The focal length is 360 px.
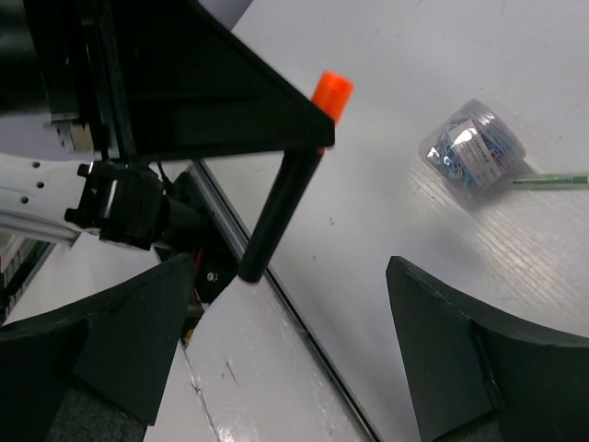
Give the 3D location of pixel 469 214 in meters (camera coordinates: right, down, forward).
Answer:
(0.134, -0.003, 0.289)

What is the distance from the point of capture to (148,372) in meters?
0.110

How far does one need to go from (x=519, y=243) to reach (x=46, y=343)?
285 millimetres

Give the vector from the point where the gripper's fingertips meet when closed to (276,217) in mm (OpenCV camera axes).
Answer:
(-6, -19, 20)

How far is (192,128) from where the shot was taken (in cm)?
14.2

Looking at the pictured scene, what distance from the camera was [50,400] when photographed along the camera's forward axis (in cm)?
6.8

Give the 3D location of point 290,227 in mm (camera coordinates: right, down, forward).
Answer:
(-13, 10, 391)

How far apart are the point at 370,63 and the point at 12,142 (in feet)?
1.949

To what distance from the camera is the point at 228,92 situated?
0.468ft

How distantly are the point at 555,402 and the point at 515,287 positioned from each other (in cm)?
23.1

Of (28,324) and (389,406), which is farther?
(389,406)

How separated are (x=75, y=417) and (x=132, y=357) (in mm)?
24

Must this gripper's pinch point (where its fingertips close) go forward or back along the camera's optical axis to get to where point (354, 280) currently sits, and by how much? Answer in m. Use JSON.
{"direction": "forward", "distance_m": 0.181}

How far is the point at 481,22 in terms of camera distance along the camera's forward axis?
330 mm

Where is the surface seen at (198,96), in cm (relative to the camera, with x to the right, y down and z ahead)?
(-4.1, -4.7, 14.0)

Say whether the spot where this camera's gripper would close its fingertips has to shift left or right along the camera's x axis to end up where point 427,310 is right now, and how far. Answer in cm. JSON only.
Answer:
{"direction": "right", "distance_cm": 4.1}

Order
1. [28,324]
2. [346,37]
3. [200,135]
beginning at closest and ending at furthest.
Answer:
[28,324]
[200,135]
[346,37]

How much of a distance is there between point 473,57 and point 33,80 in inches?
13.11

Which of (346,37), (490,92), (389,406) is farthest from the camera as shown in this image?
(346,37)

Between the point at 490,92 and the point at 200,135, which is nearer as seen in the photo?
the point at 200,135

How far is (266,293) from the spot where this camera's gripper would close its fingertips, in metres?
0.239

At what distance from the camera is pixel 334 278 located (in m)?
0.343

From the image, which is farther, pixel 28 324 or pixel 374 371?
pixel 374 371

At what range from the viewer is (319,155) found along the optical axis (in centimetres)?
16.3

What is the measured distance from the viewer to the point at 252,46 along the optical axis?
0.532 m

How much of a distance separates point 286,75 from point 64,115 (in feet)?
1.251

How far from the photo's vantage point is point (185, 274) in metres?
0.144
